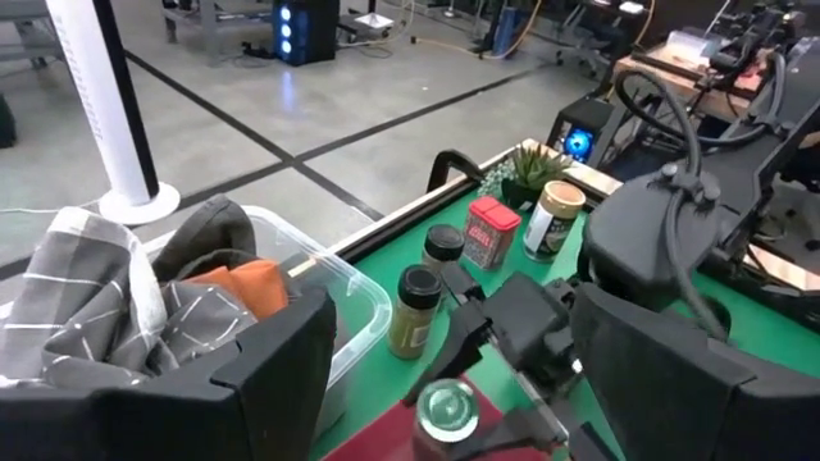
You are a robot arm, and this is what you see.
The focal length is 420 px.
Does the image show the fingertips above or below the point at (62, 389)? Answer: In the image, the fingertips are above the point at (62, 389).
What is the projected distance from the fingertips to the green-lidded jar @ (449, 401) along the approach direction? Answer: Still 14.6 centimetres.
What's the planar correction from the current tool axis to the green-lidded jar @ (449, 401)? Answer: The gripper should go 1.5 centimetres to the right and 16.2 centimetres down.
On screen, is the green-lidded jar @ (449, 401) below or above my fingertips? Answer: The green-lidded jar @ (449, 401) appears below the fingertips in the photo.
